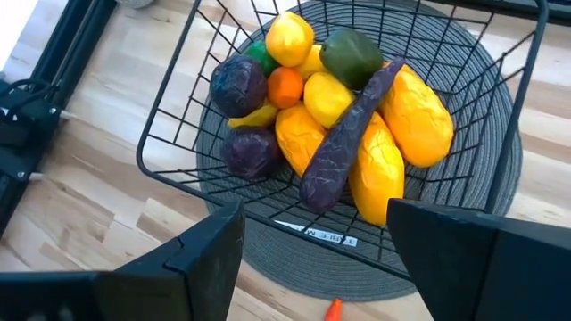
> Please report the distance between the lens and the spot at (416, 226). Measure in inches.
3.3 in or so.
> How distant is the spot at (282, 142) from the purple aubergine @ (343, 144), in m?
About 0.082 m apart.
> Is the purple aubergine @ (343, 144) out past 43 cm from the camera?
no
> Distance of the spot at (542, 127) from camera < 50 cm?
yes
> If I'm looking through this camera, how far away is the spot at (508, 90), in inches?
12.2 in.
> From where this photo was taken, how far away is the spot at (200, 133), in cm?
Roughly 39.7 cm from the viewpoint.
